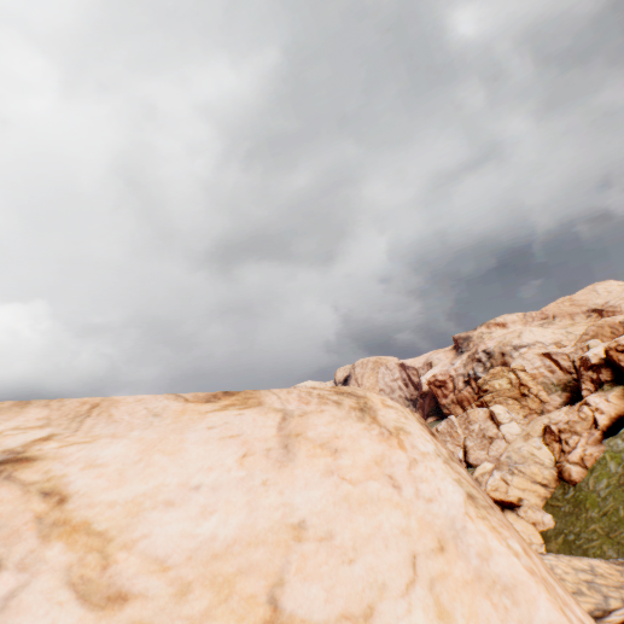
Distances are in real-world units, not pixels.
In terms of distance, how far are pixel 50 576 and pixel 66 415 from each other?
2176mm

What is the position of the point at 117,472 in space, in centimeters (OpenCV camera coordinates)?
(-211, 177, 415)

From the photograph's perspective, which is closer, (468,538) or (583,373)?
(468,538)

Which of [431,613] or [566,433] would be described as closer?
[431,613]

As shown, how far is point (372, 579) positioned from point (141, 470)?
269 cm

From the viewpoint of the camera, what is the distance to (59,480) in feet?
12.7

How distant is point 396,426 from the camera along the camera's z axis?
20.8 feet

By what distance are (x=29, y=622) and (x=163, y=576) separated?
0.96m

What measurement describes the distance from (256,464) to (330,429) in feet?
4.76

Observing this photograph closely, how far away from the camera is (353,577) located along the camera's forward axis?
3.63 m

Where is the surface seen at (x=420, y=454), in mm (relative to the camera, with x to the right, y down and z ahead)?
(1653, 2199, 5770)

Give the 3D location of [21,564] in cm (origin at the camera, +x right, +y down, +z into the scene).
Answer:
(-245, 214, 319)

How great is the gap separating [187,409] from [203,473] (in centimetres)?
134

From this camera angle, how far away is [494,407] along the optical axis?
43495mm

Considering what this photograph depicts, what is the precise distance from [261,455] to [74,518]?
2.08 meters

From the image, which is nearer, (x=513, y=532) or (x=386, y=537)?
(x=386, y=537)

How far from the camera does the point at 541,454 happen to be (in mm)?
35352

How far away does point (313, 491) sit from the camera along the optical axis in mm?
4545

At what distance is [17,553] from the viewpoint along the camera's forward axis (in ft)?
10.7

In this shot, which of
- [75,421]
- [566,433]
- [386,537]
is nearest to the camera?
[386,537]

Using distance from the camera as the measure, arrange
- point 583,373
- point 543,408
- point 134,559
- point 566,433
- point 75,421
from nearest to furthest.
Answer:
point 134,559, point 75,421, point 566,433, point 583,373, point 543,408

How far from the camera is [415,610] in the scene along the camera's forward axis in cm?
347

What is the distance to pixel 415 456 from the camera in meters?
5.69
